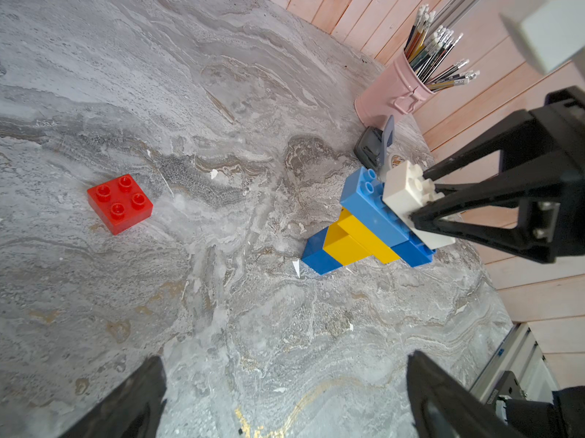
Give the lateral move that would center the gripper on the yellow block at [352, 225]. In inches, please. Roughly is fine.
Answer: right 2
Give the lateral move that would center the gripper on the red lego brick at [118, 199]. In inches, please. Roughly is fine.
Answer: left 5
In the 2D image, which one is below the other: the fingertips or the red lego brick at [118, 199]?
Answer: the fingertips
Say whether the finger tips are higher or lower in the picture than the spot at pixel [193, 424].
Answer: higher
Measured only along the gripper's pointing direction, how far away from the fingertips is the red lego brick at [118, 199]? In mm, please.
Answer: 110
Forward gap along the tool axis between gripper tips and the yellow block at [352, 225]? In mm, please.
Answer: 125
